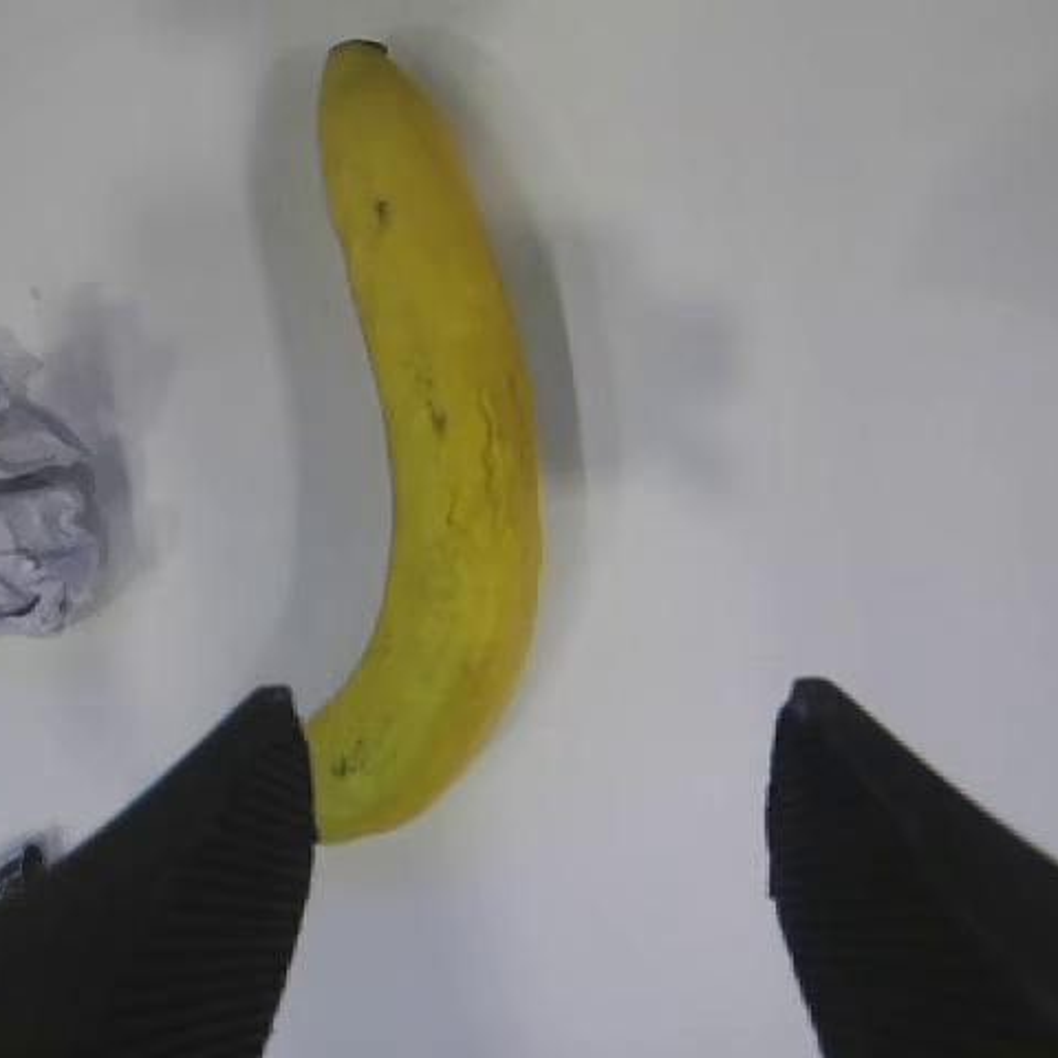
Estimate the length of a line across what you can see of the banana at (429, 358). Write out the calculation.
Actual size ≈ 16.4 cm
Edges: (420, 812), (435, 106)
Size in pixels = sqrt((435 - 420)^2 + (812 - 106)^2) = 706 px
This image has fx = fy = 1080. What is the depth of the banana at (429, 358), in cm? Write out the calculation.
Depth = focal length * actual size / size in pixels = 1080 * 16.4 / 706 = 25.1 cm
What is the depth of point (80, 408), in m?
0.28
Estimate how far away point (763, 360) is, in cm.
27.0
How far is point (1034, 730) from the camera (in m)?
0.27
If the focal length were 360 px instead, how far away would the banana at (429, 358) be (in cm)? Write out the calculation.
Depth = focal length * actual size / size in pixels = 360 * 16.4 / 706 = 8.4 cm
